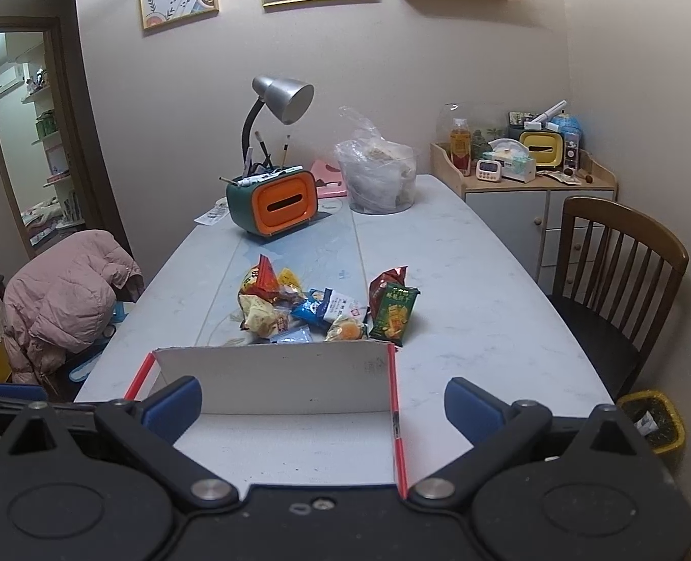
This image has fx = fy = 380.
By what amount is point (526, 25) deeper than the green packet located at (393, 320)? Use m. Answer in a sentence. Answer: Point (526, 25) is farther by 0.53 meters.
the depth at point (154, 155)? Use m. Answer in a sentence. Answer: I'd estimate 1.26 meters.
how far away is point (206, 126) from the camera in this shot
Use m. Answer in a sentence. Answer: Point (206, 126) sits about 1.23 meters away.
